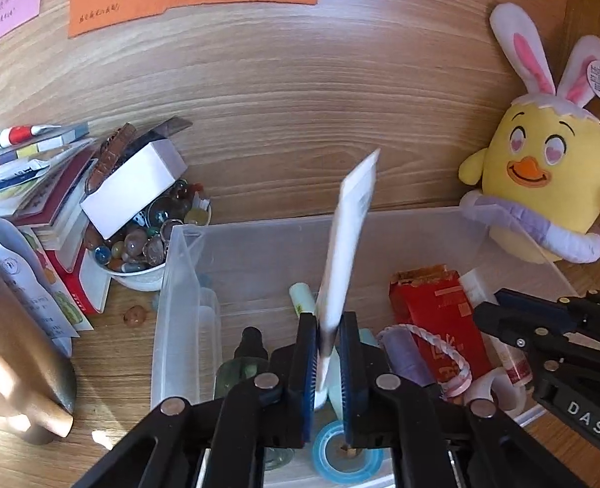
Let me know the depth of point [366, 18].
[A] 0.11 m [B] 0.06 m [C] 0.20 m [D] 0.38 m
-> C
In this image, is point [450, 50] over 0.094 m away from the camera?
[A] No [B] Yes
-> B
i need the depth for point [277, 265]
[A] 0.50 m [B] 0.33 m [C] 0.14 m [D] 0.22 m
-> D
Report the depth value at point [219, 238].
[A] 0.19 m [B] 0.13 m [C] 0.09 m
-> A
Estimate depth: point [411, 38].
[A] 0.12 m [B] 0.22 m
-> B
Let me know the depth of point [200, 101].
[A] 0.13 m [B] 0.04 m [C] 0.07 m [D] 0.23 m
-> D
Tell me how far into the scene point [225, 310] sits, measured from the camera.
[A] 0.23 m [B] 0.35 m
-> A
